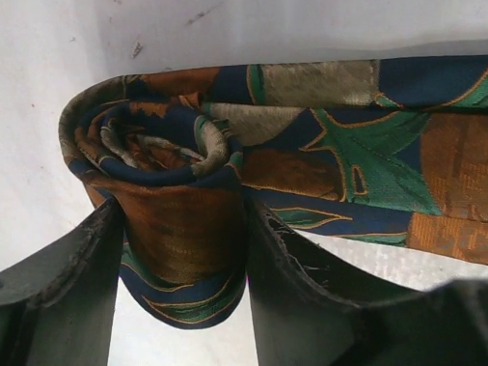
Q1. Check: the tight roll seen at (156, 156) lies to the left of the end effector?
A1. Yes.

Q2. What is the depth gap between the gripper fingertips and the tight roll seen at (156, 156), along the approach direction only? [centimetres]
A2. 1.5

